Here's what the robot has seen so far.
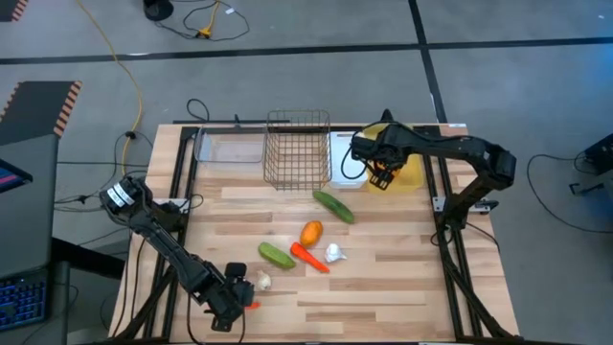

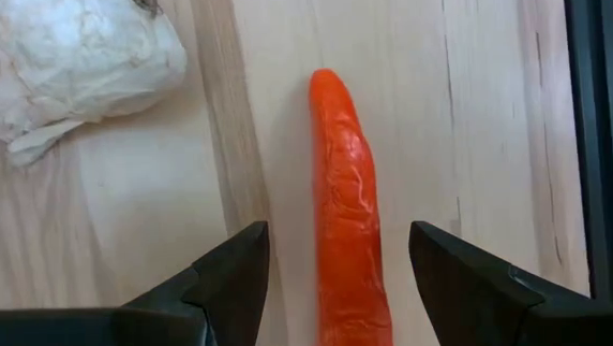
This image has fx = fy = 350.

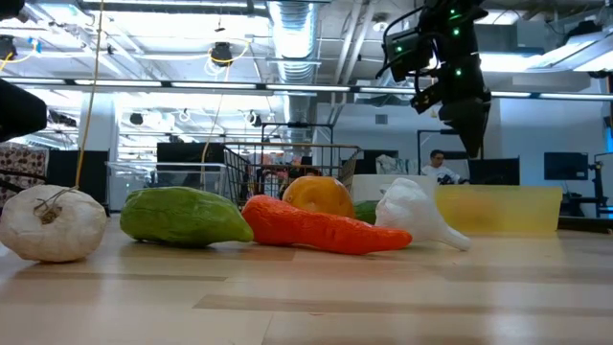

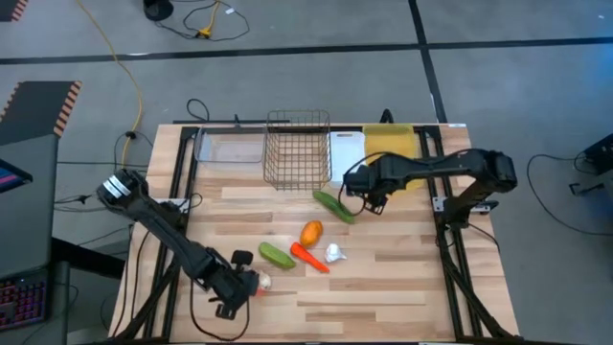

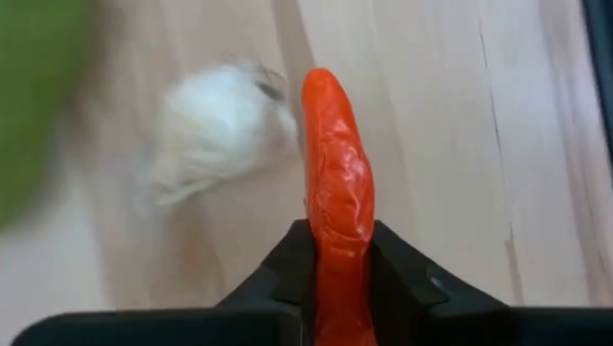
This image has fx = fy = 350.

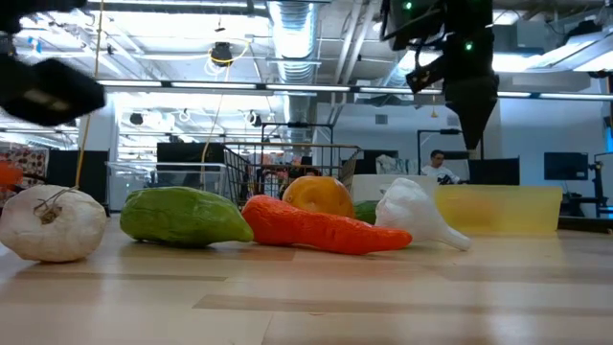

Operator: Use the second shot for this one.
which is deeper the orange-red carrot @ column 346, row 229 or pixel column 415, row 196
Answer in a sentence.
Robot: For the orange-red carrot @ column 346, row 229 versus pixel column 415, row 196, the deeper object is pixel column 415, row 196.
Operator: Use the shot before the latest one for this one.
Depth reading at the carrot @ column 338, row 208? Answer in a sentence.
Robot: The carrot @ column 338, row 208 has a depth from the camera of 8.6cm.
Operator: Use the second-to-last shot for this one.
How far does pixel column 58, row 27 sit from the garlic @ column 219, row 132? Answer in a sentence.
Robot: The distance separating the garlic @ column 219, row 132 and pixel column 58, row 27 is roughly 7.1cm.
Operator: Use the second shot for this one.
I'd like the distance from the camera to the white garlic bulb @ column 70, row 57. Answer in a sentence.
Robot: The range from the camera to the white garlic bulb @ column 70, row 57 is 7.9cm.
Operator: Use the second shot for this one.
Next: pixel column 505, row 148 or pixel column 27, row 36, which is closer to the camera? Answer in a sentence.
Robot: Measured from the camera, the closer of pixel column 505, row 148 and pixel column 27, row 36 is pixel column 27, row 36.
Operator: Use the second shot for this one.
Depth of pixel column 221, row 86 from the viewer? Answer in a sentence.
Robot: Along the camera's viewing axis, pixel column 221, row 86 is 11.9cm out.
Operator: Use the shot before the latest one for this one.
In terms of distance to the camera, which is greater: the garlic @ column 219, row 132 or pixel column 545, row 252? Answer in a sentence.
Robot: Of the garlic @ column 219, row 132 and pixel column 545, row 252, the more remote from the camera is pixel column 545, row 252.
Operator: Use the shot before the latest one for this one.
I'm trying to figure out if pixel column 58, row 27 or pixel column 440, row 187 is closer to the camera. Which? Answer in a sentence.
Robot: In the depth comparison of pixel column 58, row 27 and pixel column 440, row 187, the closer one is pixel column 58, row 27.
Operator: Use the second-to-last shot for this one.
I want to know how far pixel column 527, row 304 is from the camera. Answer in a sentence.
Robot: The camera depth at pixel column 527, row 304 is 15.7cm.
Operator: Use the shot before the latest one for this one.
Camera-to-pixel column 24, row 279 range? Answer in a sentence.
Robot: By my estimate, pixel column 24, row 279 is 13.8cm from the camera.
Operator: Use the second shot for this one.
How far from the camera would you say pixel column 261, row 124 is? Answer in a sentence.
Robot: The depth of pixel column 261, row 124 is 12.2cm.
